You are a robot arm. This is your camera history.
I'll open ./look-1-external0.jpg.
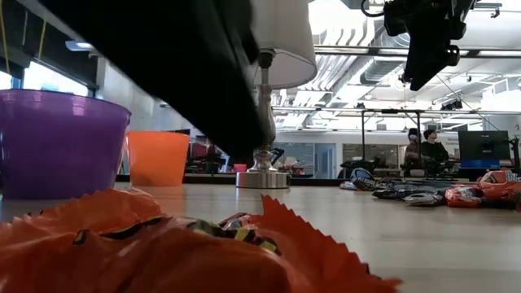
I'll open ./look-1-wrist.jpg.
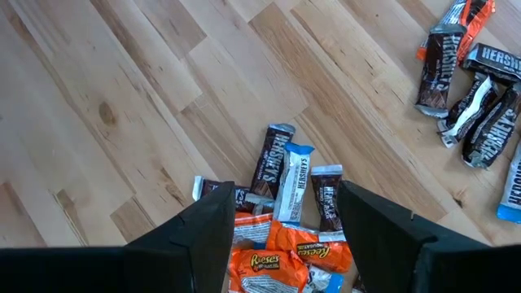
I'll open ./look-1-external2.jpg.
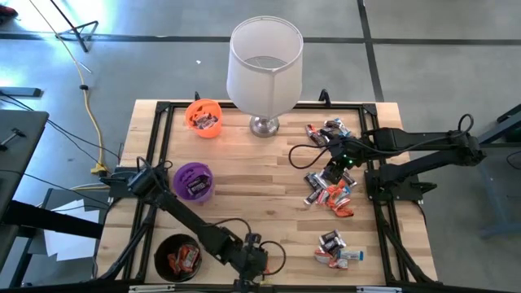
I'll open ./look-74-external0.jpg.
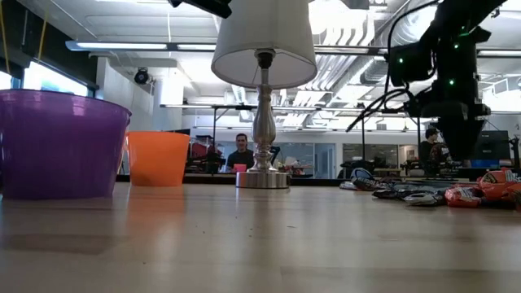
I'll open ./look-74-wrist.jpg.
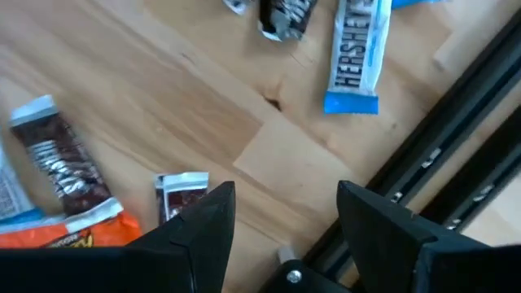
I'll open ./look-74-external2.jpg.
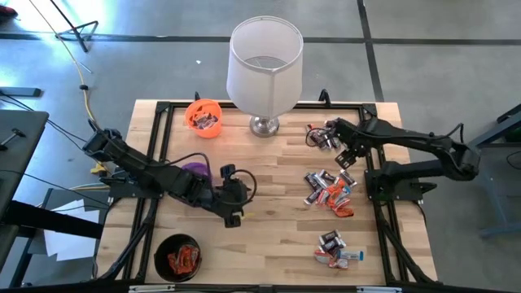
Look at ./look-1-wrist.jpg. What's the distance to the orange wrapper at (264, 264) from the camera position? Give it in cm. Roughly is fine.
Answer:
25 centimetres
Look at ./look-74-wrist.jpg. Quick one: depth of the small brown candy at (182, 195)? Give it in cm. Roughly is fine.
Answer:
16 centimetres
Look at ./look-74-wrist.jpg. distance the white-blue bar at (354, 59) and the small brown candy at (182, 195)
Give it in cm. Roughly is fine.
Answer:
13 centimetres
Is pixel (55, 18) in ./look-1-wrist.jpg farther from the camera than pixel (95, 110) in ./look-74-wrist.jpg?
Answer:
yes
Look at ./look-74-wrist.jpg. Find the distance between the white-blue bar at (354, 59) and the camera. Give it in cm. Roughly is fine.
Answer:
15 centimetres
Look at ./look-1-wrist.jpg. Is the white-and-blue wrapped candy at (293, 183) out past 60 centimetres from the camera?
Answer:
no
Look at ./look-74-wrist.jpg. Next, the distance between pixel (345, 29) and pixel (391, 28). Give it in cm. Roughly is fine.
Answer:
4 centimetres
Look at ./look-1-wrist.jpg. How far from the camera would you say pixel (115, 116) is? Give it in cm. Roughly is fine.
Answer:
32 centimetres
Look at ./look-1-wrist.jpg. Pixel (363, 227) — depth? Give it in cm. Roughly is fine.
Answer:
8 centimetres
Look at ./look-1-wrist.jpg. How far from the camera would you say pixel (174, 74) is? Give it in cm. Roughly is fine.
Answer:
31 centimetres
